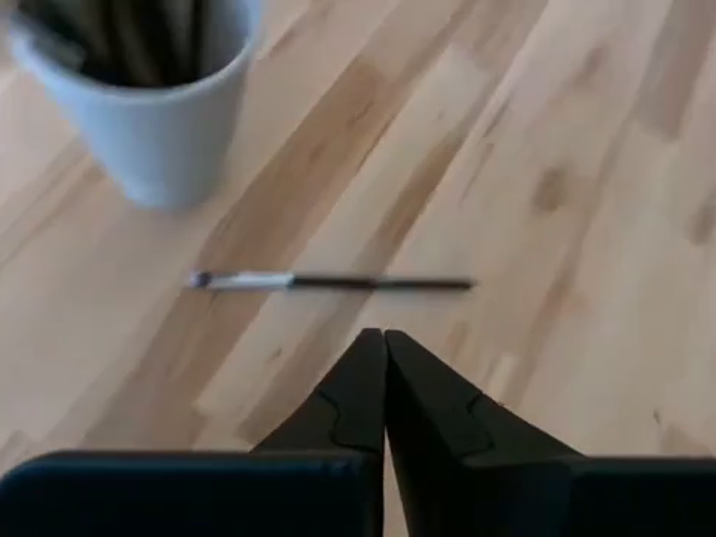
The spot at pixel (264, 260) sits 25.1 cm from the camera.
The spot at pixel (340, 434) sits 6.1 cm from the camera.
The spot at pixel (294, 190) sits 26.7 cm from the camera.
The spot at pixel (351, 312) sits 25.4 cm from the camera.
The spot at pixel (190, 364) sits 22.5 cm from the camera.
